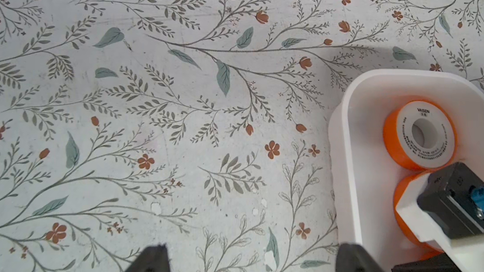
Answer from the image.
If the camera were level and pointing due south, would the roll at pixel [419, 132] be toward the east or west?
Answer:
west
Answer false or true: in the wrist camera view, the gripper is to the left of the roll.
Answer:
true
